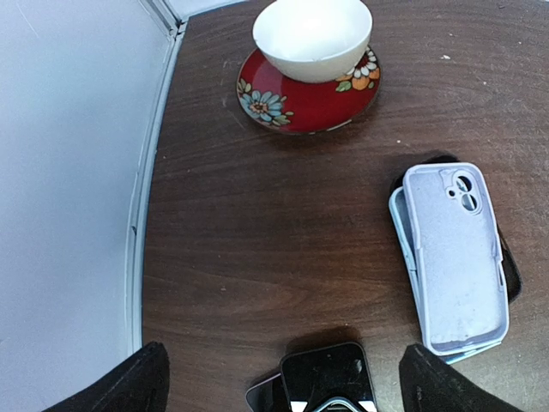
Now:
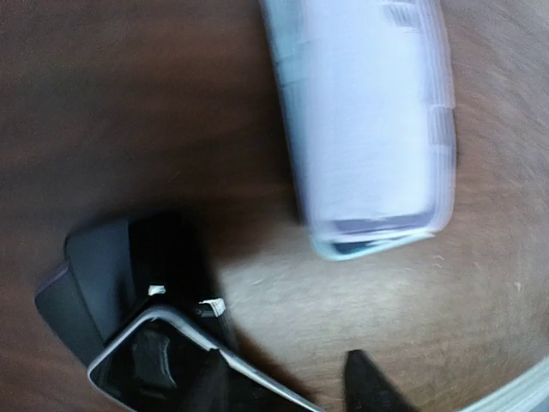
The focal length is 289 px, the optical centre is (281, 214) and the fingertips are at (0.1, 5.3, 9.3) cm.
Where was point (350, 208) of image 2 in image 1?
[445, 335]
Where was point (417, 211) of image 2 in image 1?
[490, 330]
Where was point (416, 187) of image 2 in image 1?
[488, 315]
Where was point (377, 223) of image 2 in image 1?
[466, 341]
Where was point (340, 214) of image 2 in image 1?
[442, 339]
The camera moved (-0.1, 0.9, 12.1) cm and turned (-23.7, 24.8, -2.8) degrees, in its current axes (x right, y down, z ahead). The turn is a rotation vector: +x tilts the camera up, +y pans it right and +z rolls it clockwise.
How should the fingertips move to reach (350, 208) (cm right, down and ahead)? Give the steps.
In image 1: (445, 335)
Lens distortion: too large to triangulate
Estimated depth ≈ 13.5 cm
Right of the camera = (x - centre x) · depth / focal length = (350 - 281) · 13.5 / 289 = 3.2 cm
Down from the camera = (y - centre y) · depth / focal length = (208 - 214) · 13.5 / 289 = -0.3 cm
Offset = (right, down, depth) - fingertips = (3.2, -0.3, 13.5) - (0.1, 5.3, 9.3) = (3.1, -5.6, 4.2) cm
Would the fingertips close on that exact spot? no
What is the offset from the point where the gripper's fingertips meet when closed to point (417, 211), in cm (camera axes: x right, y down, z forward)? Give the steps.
In image 1: (490, 330)
Lens distortion: too large to triangulate
Estimated depth ≈ 14.4 cm
Right of the camera ≈ 7.3 cm
Down from the camera ≈ -0.2 cm
Offset = (right, down, depth) - fingertips = (7.3, -0.2, 14.4) - (0.1, 5.3, 9.3) = (7.2, -5.5, 5.1) cm
Would the fingertips close on that exact spot? no
